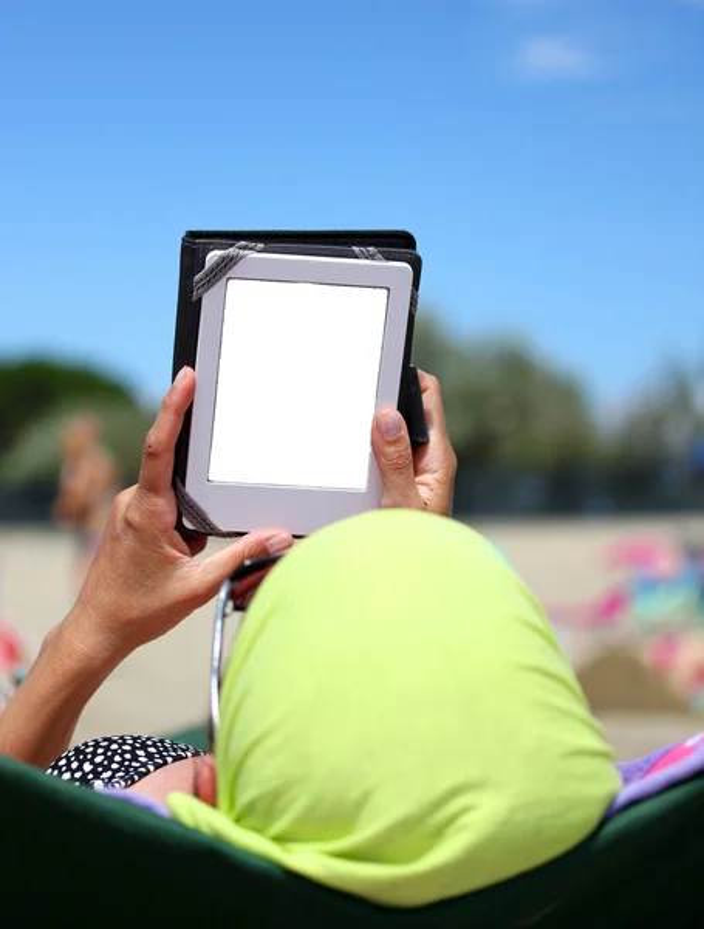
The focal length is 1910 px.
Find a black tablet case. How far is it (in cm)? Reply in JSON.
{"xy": [294, 246], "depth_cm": 107.9}
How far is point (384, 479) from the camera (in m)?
1.083
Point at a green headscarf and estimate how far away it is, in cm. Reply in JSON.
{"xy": [401, 717], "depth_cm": 82.0}
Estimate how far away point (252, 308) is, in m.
1.081
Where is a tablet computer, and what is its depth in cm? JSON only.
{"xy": [293, 389], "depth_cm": 109.2}
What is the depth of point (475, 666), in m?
0.829
